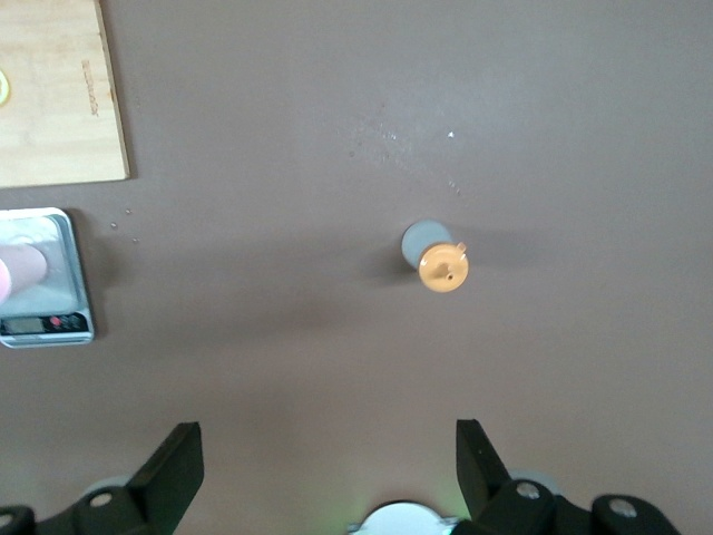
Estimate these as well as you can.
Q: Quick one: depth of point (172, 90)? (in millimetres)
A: 588 mm
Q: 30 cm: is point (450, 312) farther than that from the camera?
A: yes
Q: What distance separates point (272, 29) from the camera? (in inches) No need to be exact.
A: 22 in
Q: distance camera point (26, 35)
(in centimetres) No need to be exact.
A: 56 cm
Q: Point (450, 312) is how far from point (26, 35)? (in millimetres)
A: 688 mm
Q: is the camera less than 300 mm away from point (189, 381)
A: no
